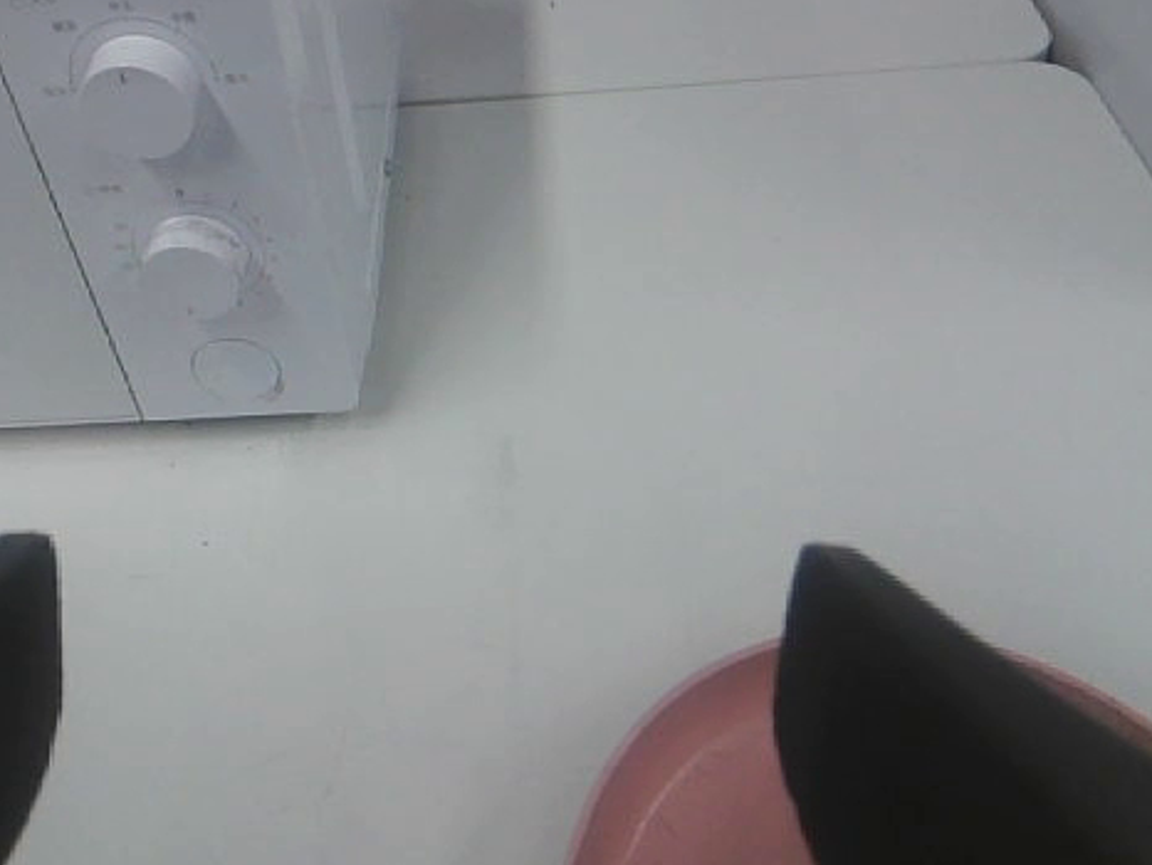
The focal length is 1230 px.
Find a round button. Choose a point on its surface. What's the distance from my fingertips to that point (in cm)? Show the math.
Where the fingertips would meet: at (430, 628), depth ~ 12.0 cm
Round button: at (142, 85), depth ~ 37.8 cm
Ahead = object depth - fingertip depth = 37.8 - 12.0 = 25.8 cm
Right of the fingertips ~ -8.8 cm
Down from the fingertips ~ -9.9 cm
Straight-line distance = sqrt(ahead**2 + right**2 + down**2) = sqrt(25.8**2 + (-8.8)**2 + (-9.9)**2) = 29.0 cm
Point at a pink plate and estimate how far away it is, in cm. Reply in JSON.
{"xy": [690, 856], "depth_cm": 37.5}
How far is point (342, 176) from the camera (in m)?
0.47
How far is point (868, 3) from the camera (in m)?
0.69
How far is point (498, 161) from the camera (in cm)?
63.5
